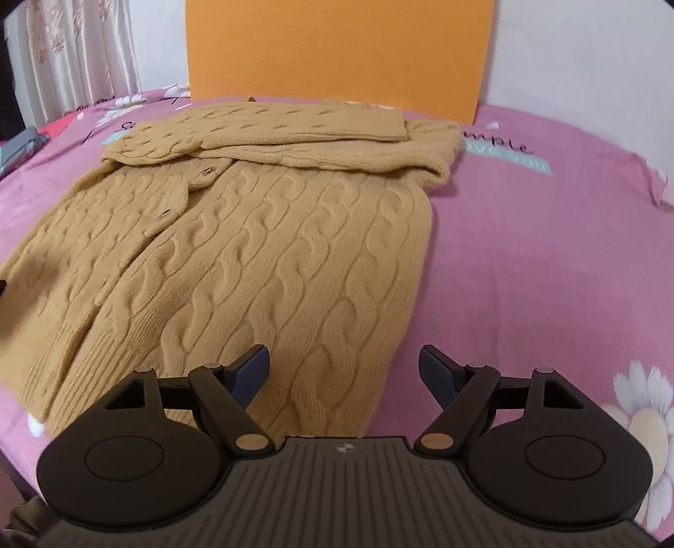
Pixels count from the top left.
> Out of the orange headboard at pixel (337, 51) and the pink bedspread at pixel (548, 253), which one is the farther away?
The orange headboard.
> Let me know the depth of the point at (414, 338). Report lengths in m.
Approximately 0.180 m.
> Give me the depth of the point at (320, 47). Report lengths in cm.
Approximately 43.9 cm.
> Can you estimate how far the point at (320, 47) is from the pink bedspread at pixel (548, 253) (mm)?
Approximately 483 mm.
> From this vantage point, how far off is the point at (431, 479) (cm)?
Approximately 4.6 cm.
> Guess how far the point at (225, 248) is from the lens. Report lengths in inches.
Approximately 8.3 in.
